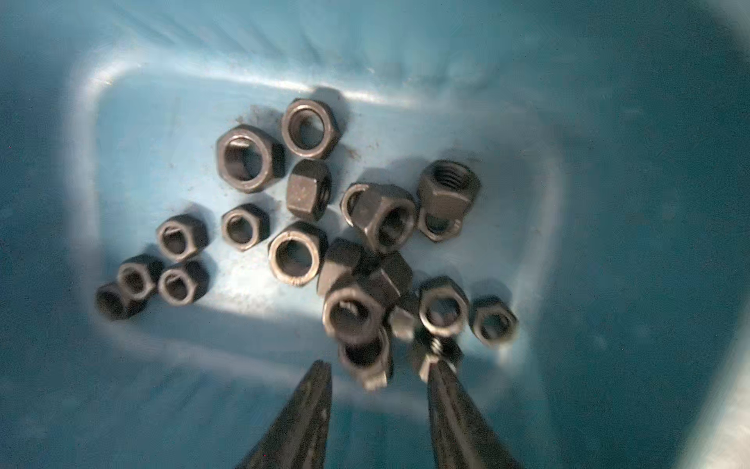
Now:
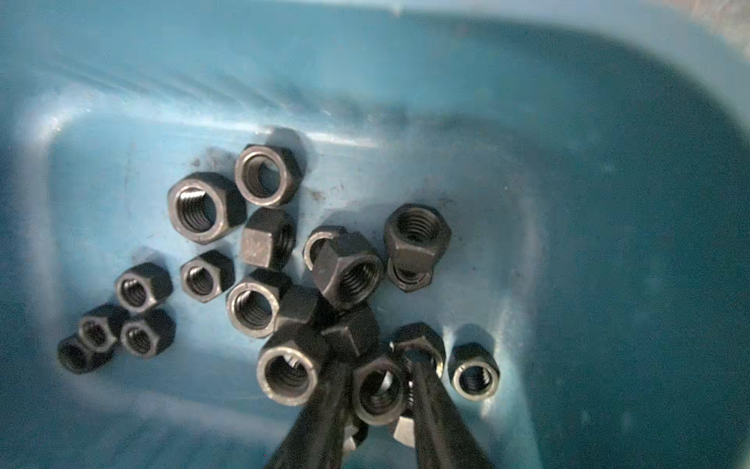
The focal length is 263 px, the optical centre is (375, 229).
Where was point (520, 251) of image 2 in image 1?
[540, 208]
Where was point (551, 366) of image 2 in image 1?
[567, 310]
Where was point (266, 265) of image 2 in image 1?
[309, 211]
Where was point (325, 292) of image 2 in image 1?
[367, 230]
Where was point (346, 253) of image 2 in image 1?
[387, 194]
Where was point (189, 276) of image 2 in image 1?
[229, 224]
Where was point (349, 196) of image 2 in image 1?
[383, 154]
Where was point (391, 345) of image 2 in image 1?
[418, 295]
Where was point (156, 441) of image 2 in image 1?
[189, 385]
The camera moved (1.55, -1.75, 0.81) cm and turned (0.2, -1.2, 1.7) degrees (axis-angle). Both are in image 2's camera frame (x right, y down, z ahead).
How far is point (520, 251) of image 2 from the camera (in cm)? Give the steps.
In image 1: (540, 208)
Lens distortion: small
Without the rotation = (540, 208) rotated by (-0.2, 1.2, -1.7) degrees = (547, 204)
Parallax in y = 204 - 251 = -47 px
Pixels from centre = 204 - 229 = -25 px
Depth = (focal length * move down - pixels from centre * move ahead) / parallax = (263 * (-1.75) - (-25) * 0.81) / (-47) = (-460.25 - (-20.25)) / (-47) = -440 / (-47) = 9.4 cm
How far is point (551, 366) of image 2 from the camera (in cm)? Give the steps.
In image 1: (567, 310)
Lens distortion: small, but non-square pixels can throw off triangulation
Estimated depth: about 9.4 cm
